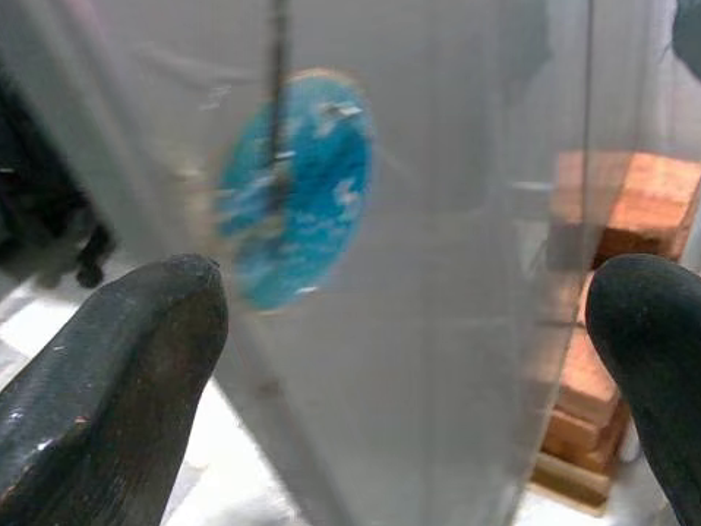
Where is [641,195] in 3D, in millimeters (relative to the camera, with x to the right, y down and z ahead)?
(433, -100, 866)

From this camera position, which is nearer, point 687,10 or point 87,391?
point 87,391

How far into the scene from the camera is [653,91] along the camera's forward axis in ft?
2.949

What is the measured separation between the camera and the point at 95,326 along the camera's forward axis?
0.069 m

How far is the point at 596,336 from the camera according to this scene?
0.097m

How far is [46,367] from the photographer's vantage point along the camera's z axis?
0.212ft

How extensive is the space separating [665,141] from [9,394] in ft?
3.456

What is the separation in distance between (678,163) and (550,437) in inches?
18.25

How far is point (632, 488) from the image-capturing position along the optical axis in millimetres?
781

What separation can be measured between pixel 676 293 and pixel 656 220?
2.797 ft

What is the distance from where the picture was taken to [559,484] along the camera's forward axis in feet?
2.605

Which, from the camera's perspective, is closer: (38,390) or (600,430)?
(38,390)

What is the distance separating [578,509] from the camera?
779 millimetres

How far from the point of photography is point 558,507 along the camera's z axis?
2.580ft

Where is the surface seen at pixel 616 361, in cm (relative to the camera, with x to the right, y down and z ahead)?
(4.2, 1.5, 9.2)

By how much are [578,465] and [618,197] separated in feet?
1.272

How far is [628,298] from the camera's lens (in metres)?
0.086

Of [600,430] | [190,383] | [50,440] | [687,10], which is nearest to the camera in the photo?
[50,440]

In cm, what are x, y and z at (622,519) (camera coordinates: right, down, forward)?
(35.2, 33.2, 75.9)

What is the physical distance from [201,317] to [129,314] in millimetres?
20

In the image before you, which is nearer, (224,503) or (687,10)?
(687,10)

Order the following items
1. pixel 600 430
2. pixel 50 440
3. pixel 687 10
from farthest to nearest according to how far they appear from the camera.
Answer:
pixel 600 430 → pixel 687 10 → pixel 50 440

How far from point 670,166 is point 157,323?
979 millimetres
